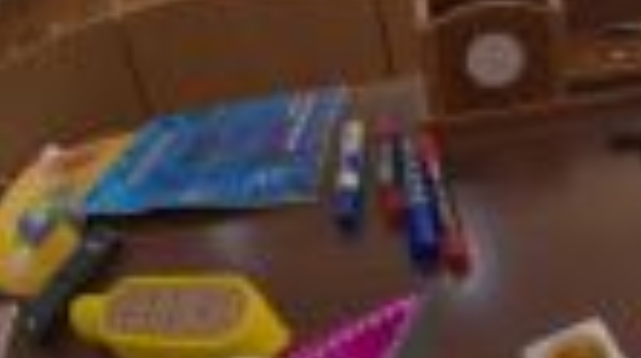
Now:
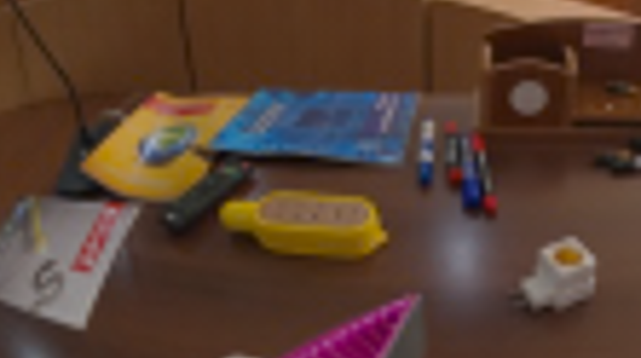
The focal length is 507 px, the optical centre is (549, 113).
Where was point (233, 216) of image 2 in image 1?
[82, 319]
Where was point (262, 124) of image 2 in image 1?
[143, 167]
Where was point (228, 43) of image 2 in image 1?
[179, 76]
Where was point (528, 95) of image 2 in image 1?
[494, 56]
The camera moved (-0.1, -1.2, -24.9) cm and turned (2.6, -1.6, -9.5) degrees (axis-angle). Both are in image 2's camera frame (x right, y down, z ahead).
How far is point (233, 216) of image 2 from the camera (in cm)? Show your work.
Match in image 1: (82, 319)
Lens distortion: too large to triangulate
Depth ≈ 45.1 cm
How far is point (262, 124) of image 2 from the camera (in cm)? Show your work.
Match in image 1: (143, 167)
Lens distortion: too large to triangulate
Depth ≈ 65.9 cm
